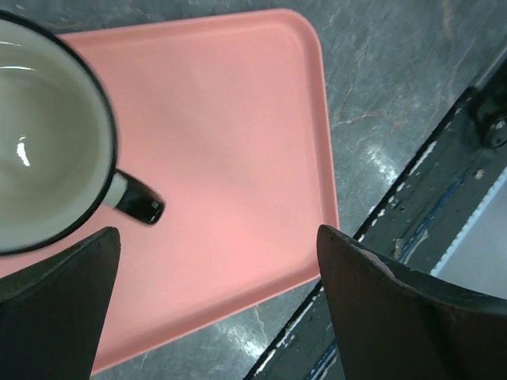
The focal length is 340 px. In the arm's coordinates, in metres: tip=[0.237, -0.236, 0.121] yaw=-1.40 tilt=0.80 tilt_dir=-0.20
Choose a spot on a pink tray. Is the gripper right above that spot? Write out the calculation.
Pink tray: at (214, 82)
Spot straight below the gripper: (165, 197)
Gap right in the image ~ 0.037 m
Gap up in the image ~ 0.082 m
Image right, in the arm's axes = (cos(yaw), sin(yaw)) = (cos(-1.40), sin(-1.40)) = (0.170, -0.985)
Image up, in the arm's axes = (-sin(yaw), cos(yaw)) = (0.985, 0.170)
Move = gap right * image right + gap up * image up = 0.037 * (0.170, -0.985) + 0.082 * (0.985, 0.170) = (0.087, -0.023) m
Goal = tip + move = (0.237, -0.236) + (0.087, -0.023) = (0.324, -0.259) m
Length of the move = sqrt(0.087**2 + (-0.023)**2) = 0.090 m
Lined up (within 0.02 m)? 0.090 >= 0.02, so no
